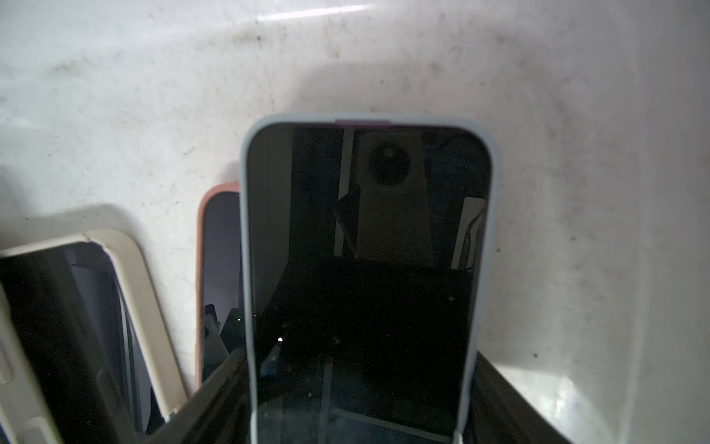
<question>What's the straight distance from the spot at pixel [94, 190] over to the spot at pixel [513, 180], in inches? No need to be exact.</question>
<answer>About 7 in apart.</answer>
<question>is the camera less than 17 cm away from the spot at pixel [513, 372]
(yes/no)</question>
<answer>Yes</answer>
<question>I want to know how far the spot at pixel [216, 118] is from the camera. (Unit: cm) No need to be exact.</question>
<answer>Its depth is about 9 cm.</answer>
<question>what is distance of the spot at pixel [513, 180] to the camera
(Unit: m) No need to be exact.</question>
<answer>The depth is 0.08 m.</answer>
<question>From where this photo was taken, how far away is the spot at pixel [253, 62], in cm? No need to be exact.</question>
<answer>The camera is 9 cm from the spot at pixel [253, 62].</answer>
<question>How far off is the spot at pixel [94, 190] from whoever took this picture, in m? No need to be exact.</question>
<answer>The depth is 0.11 m.</answer>
